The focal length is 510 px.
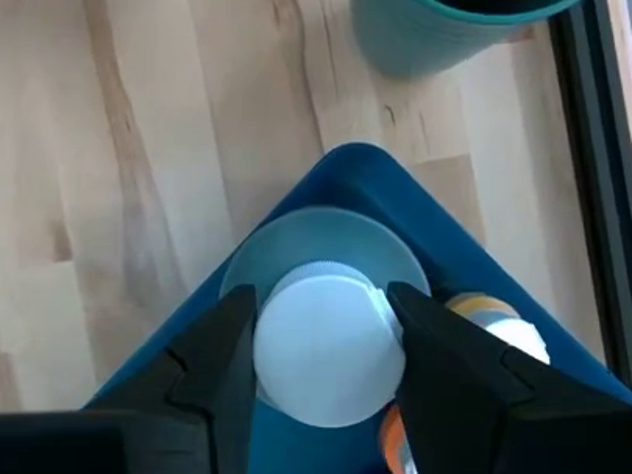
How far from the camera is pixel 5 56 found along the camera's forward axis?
0.261 m

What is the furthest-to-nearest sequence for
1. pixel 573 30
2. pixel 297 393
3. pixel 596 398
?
pixel 573 30
pixel 297 393
pixel 596 398

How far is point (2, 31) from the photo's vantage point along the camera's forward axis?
26.1 centimetres

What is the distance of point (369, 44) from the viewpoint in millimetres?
239

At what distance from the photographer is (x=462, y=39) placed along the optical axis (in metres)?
0.173

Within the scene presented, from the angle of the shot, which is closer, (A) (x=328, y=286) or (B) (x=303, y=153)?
(A) (x=328, y=286)

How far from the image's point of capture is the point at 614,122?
10.20 inches

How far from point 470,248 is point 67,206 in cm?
20.5

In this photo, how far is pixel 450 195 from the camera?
0.275m

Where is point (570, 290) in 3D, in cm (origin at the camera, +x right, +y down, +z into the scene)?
(13.4, 2.8, 27.9)

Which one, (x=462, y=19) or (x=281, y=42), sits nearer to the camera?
(x=462, y=19)

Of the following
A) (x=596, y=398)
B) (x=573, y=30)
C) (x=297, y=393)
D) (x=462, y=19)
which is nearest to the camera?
(x=596, y=398)

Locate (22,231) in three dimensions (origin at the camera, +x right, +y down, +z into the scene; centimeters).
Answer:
(-15.9, -0.3, 26.6)

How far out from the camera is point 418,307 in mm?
95

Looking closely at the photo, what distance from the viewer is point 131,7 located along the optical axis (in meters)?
0.263

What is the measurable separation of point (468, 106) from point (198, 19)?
0.493 feet

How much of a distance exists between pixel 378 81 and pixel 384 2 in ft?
0.331

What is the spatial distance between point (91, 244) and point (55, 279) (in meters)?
0.028

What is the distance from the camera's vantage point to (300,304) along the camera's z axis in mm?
90

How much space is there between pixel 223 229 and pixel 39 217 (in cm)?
10.1

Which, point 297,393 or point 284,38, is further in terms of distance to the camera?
point 284,38

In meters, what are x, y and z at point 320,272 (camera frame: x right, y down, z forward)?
(0.001, 0.006, 0.095)

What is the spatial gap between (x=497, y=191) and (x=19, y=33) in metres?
0.269
